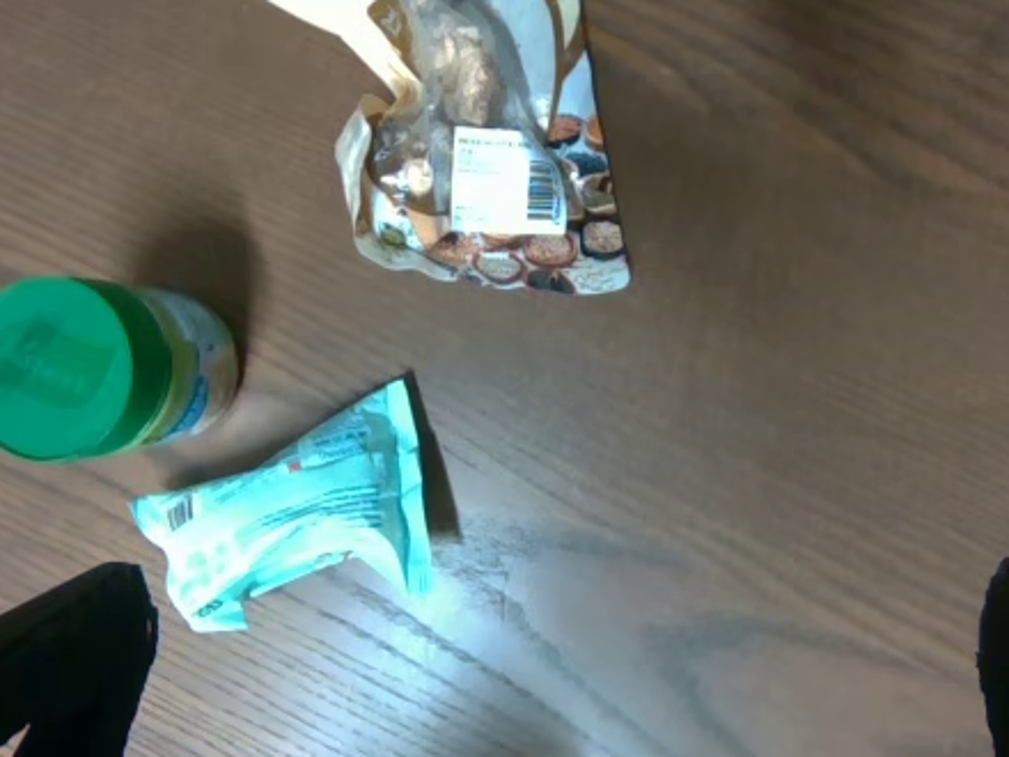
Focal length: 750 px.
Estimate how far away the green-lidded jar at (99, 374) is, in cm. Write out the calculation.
True size ≈ 6.1 cm
Opposite edges: (99, 281), (99, 455)
Size in pixels = 455 − 281 = 174 px
Distance from the camera = focal length × true size ÷ size in pixels = 750 × 6.1 ÷ 174 = 26.3 cm
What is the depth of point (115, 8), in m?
0.35
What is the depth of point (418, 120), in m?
0.29
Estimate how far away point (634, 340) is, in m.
0.32
